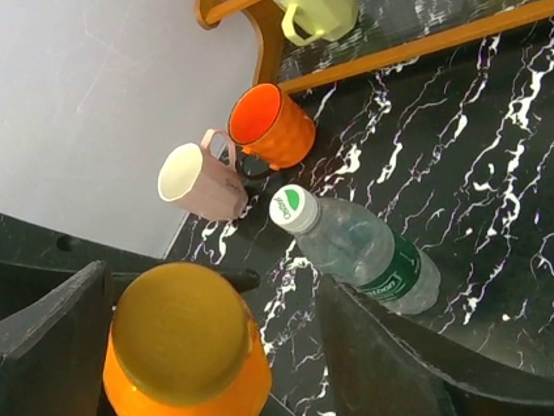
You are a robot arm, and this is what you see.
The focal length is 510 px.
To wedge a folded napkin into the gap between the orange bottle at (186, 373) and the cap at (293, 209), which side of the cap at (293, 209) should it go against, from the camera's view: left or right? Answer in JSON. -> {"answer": "left"}
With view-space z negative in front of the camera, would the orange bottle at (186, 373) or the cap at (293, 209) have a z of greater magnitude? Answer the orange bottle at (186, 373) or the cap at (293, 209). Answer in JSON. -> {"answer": "the cap"}
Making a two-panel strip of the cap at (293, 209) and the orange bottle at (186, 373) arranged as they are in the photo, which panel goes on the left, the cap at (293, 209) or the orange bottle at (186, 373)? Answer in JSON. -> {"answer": "the orange bottle"}
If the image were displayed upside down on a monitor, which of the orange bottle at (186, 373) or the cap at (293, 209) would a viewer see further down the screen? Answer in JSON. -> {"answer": "the cap"}
